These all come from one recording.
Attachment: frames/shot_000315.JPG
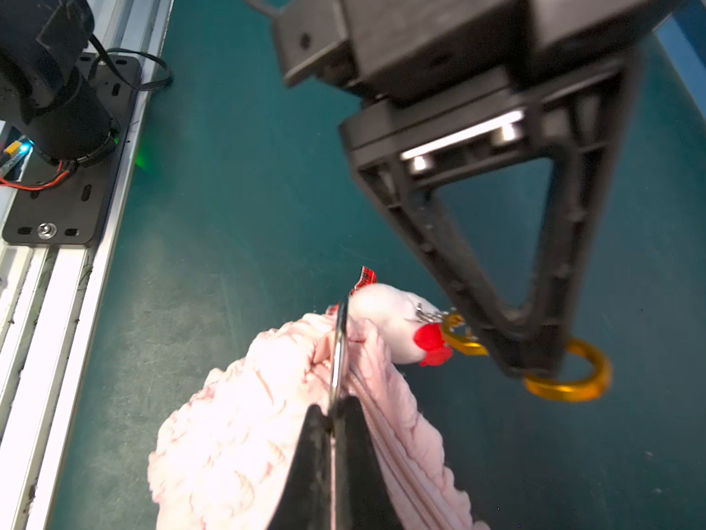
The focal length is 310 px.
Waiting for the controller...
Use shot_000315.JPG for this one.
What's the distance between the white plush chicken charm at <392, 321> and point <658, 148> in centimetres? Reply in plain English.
~49.8 cm
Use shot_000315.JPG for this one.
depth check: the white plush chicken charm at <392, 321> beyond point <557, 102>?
yes
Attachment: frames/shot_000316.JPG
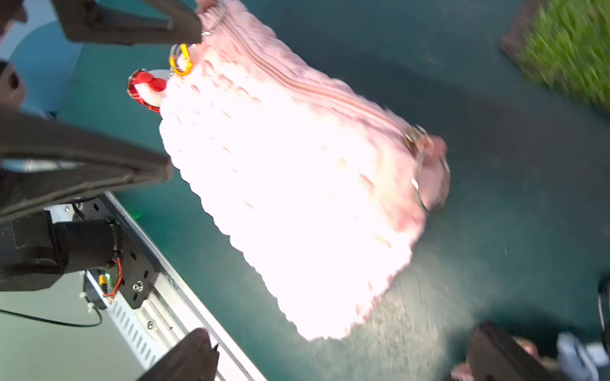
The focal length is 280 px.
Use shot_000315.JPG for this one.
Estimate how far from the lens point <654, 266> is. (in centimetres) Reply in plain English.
Roughly 37.3 cm from the viewpoint.
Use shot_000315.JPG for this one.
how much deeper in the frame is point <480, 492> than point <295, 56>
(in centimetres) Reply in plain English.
Approximately 19.7 cm.
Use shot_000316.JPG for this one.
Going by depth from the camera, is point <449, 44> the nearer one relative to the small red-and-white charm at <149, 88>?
yes
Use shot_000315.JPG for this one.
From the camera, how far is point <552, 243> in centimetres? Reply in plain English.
9.3 cm.
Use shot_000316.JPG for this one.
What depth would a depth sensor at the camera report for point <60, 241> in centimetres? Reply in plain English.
Around 38.5 cm.
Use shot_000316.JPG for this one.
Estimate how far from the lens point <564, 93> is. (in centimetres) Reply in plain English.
18.9 cm, roughly.
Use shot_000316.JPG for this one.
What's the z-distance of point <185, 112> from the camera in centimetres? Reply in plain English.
It's about 26.6 cm away.
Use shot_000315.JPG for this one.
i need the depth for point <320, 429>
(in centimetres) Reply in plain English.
That's 8.0 cm.
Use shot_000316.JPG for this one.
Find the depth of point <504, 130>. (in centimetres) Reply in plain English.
Close to 20.7 cm.
